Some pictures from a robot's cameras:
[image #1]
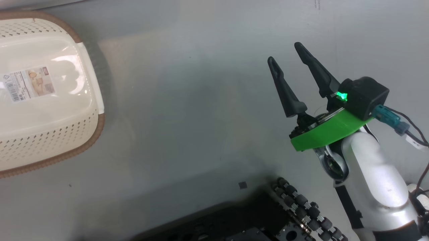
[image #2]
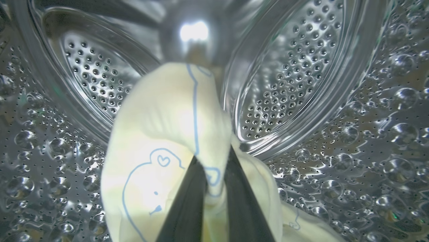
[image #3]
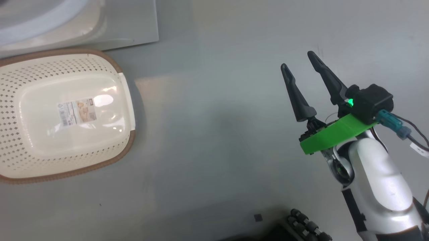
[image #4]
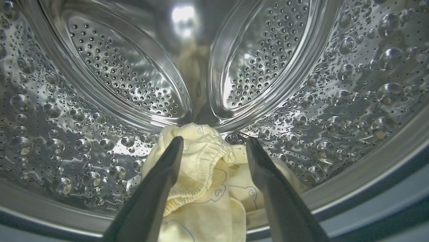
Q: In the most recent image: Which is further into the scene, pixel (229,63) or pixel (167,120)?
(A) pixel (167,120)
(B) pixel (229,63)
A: (A)
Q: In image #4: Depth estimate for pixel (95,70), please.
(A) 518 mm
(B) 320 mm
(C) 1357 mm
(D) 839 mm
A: (B)
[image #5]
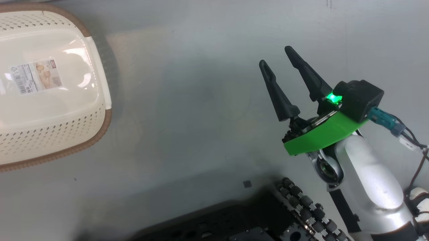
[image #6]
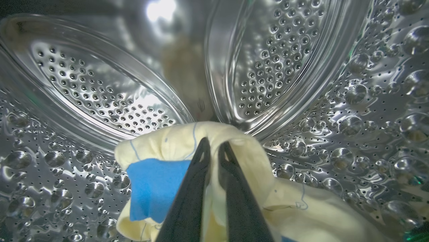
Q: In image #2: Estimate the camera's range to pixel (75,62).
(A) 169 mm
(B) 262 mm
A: (B)
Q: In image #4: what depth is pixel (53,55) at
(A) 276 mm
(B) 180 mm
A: (A)
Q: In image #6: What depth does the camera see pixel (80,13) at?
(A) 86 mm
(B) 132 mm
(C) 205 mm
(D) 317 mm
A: (C)
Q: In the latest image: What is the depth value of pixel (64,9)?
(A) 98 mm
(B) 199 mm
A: (B)
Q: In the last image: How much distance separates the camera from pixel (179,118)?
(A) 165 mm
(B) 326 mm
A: (B)
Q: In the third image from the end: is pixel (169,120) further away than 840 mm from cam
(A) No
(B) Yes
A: (A)
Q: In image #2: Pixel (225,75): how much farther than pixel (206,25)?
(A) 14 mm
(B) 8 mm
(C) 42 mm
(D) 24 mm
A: (C)
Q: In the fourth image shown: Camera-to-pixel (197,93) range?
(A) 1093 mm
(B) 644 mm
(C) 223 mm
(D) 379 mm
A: (D)
